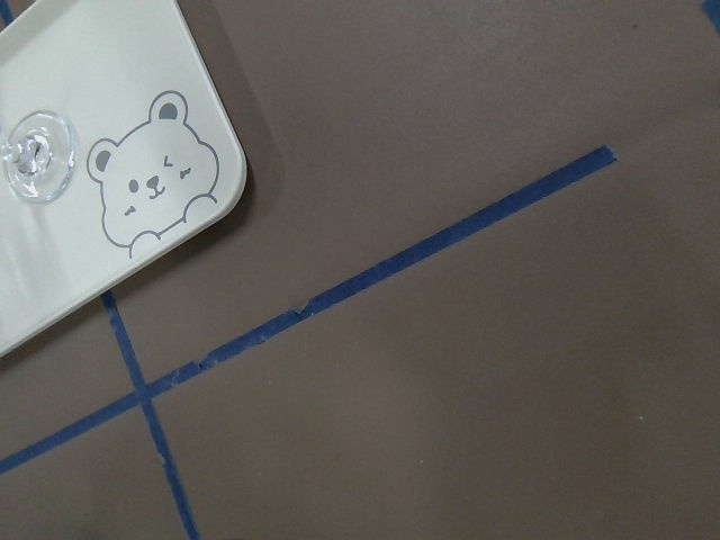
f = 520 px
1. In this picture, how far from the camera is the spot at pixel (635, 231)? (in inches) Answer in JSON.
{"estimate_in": 10.2}
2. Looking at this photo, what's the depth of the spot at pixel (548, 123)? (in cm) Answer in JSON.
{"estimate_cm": 27.5}
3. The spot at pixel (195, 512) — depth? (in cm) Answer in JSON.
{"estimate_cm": 33.7}
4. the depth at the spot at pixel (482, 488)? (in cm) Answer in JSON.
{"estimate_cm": 27.9}
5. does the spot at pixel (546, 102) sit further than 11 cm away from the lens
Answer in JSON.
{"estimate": true}
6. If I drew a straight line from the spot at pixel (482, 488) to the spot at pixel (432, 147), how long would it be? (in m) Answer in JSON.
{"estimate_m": 0.189}
